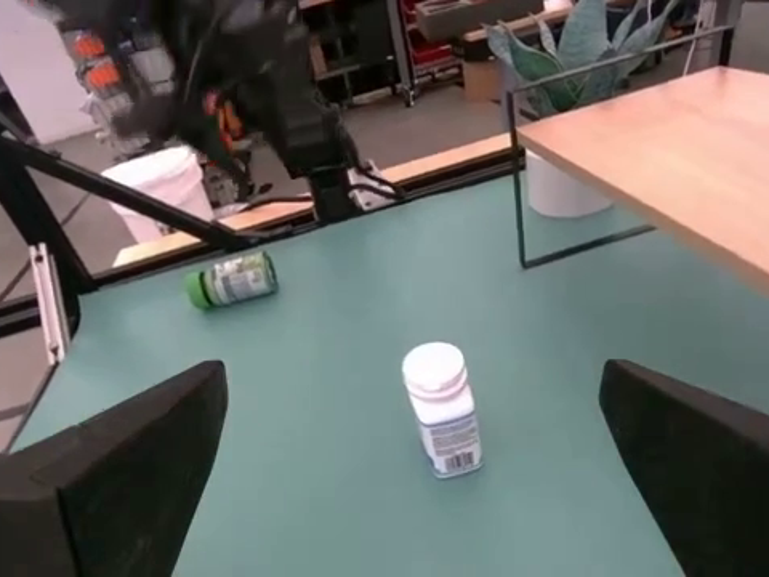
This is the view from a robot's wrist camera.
1. By how much, and which way, is the white bottle seen at (439, 409) off to the side of the gripper?
3.5 cm right
2. Along the approach direction, how far is the white bottle seen at (439, 409) past the fingertips?
17.5 cm
3. What is the up/down distance the TCP must travel in the tool frame to align with the white bottle seen at (439, 409)?
12.3 cm down
